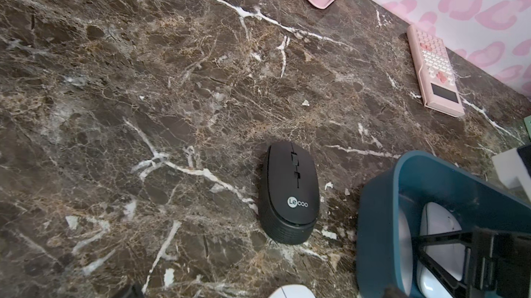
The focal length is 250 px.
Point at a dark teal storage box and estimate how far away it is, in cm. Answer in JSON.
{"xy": [423, 179], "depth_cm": 28.2}
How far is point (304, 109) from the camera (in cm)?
30.7
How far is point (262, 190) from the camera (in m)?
0.23
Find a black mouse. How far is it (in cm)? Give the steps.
Position in the image: (288, 191)
Opposite edges: (284, 243), (294, 143)
Span in the image = sqrt((294 - 284)^2 + (243 - 143)^2) = 100 px
True span: about 9.5 cm
Distance = focal length * true span / span in the image = 250 * 9.5 / 100 = 23.8 cm
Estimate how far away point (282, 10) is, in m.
0.36
